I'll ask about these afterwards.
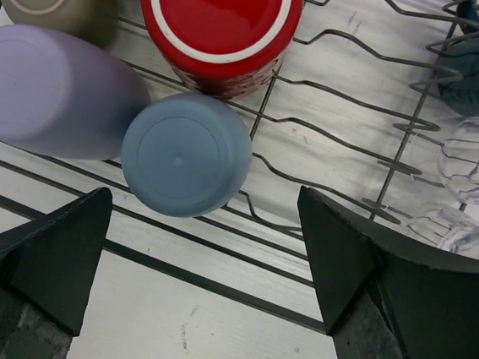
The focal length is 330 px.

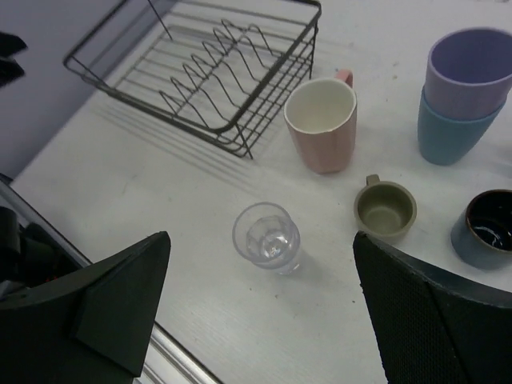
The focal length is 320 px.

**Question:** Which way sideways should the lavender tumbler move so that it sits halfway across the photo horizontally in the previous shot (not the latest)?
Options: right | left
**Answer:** right

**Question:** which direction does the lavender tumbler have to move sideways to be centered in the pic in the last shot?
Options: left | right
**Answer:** left

